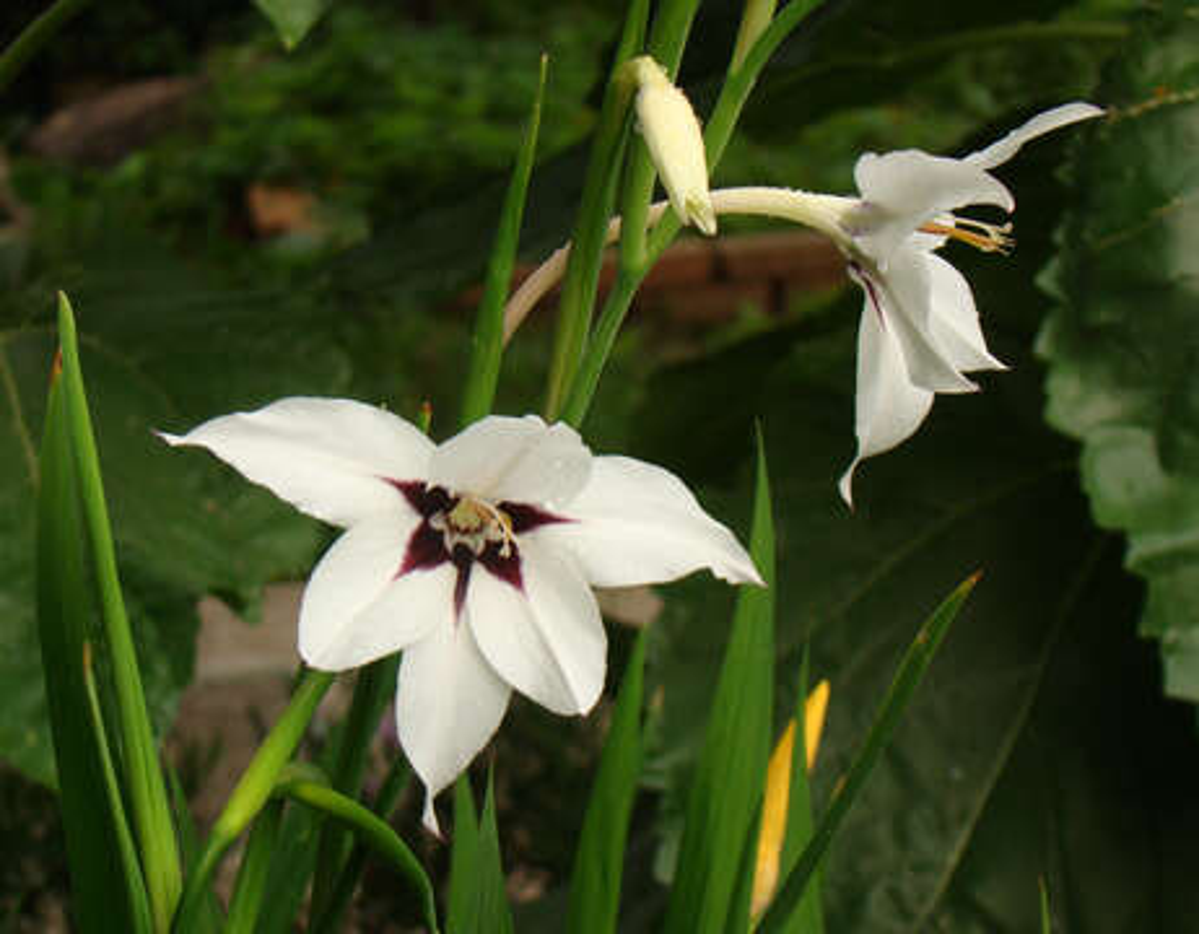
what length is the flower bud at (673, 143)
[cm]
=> 2.8 cm
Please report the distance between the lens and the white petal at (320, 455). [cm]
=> 38.0 cm
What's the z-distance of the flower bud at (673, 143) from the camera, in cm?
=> 37.3 cm
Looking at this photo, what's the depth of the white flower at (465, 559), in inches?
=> 15.6 in
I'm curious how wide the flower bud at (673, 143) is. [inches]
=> 0.3 in
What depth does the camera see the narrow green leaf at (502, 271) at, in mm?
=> 402 mm
